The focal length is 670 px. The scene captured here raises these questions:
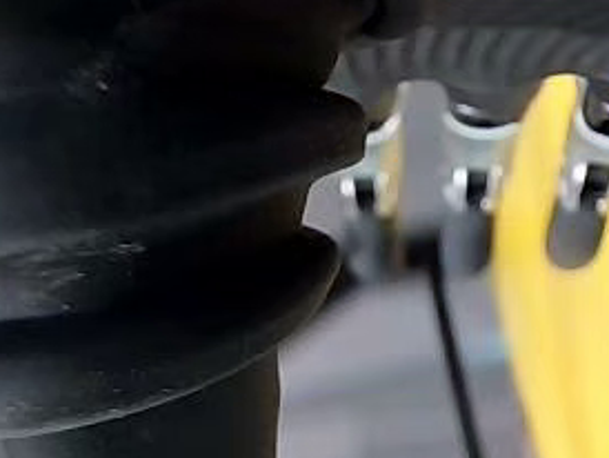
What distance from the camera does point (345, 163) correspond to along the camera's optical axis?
7.3 cm

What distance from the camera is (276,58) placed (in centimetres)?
6.1

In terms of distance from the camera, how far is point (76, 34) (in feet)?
0.161

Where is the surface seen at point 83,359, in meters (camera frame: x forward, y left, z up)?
(0.055, 0.018, -0.011)

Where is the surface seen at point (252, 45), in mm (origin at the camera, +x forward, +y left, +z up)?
(59, 4, 15)

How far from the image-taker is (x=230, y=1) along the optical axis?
0.183 feet

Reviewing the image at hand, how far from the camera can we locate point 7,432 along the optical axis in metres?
0.058

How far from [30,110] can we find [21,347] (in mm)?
19

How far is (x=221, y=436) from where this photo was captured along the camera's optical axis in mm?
68

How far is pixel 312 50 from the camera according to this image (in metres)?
0.065

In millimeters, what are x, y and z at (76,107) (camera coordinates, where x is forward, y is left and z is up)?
(50, 15, 8)

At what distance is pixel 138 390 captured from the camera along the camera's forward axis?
5.7 centimetres

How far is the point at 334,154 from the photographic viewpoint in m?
0.069
